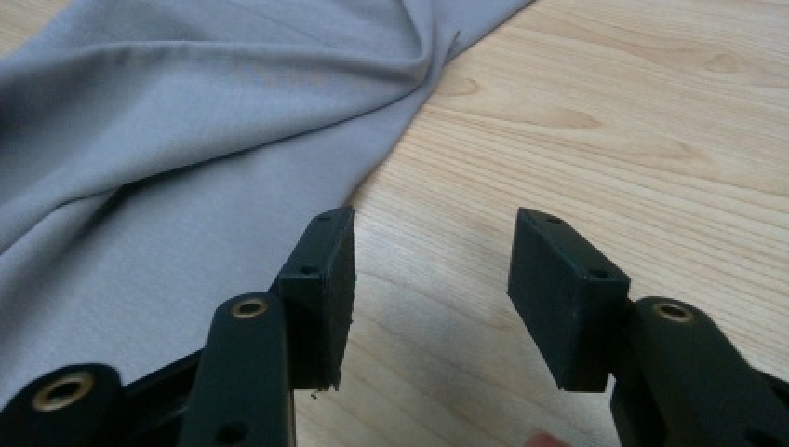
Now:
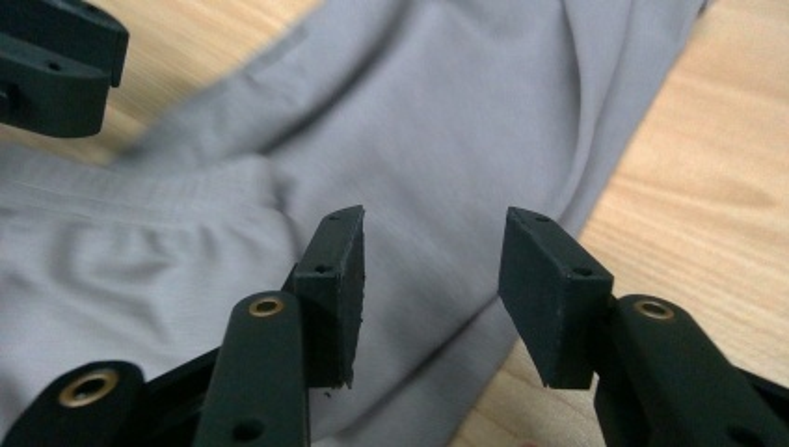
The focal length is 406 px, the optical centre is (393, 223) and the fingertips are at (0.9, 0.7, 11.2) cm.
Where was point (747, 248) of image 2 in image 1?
[577, 159]
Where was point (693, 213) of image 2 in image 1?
[535, 137]
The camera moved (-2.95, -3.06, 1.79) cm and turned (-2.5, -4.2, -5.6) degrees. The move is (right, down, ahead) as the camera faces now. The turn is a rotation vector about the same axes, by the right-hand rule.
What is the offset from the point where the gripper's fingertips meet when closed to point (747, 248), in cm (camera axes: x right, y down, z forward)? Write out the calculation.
In image 1: (577, 159)
Lens distortion: small
Without the rotation = (577, 159) rotated by (2.5, 4.2, 5.6) degrees = (622, 159)
Shift in x = 622 - 747 = -125 px
Pixels from centre = 622 - 393 = 229 px
Depth = (focal length * move right - pixels from centre * move ahead) / shift = (406 * (-2.95) - 229 * 1.79) / (-125) = (-1197.7 - 409.91) / (-125) = -1607.61 / (-125) = 12.9 cm
Right of the camera ≈ 11.4 cm
Down from the camera ≈ 0.8 cm
Offset = (right, down, depth) - fingertips = (11.4, 0.8, 12.9) - (0.9, 0.7, 11.2) = (10.5, 0.1, 1.7) cm
Between the fingers? no
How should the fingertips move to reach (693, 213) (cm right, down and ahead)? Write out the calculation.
In image 1: (535, 137)
Lens distortion: small
Without the rotation = (535, 137) rotated by (2.5, 4.2, 5.6) degrees = (580, 132)
Shift in x = 580 - 693 = -113 px
Pixels from centre = 580 - 393 = 187 px
Depth = (focal length * move right - pixels from centre * move ahead) / shift = (406 * (-2.95) - 187 * 1.79) / (-113) = (-1197.7 - 334.73) / (-113) = -1532.43 / (-113) = 13.6 cm
Right of the camera = (x - centre x) * depth / focal length = (693 - 393) * 13.6 / 406 = 10.0 cm
Down from the camera = (y - centre y) * depth / focal length = (213 - 223) * 13.6 / 406 = -0.3 cm
Offset = (right, down, depth) - fingertips = (10.0, -0.3, 13.6) - (0.9, 0.7, 11.2) = (9.1, -1.0, 2.4) cm
Between the fingers? no
